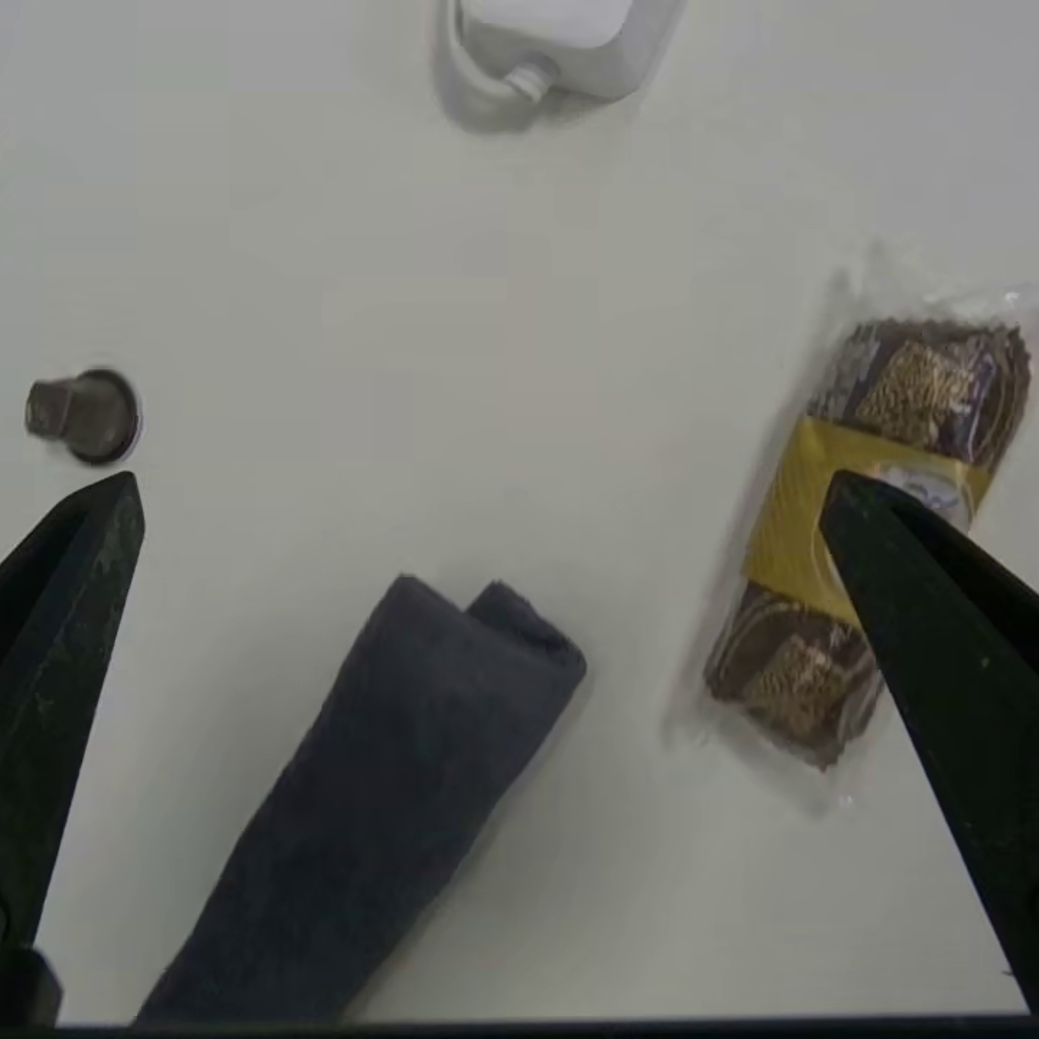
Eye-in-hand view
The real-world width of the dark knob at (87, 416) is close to 3.8 cm.
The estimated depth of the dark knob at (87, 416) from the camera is 32.2 cm.
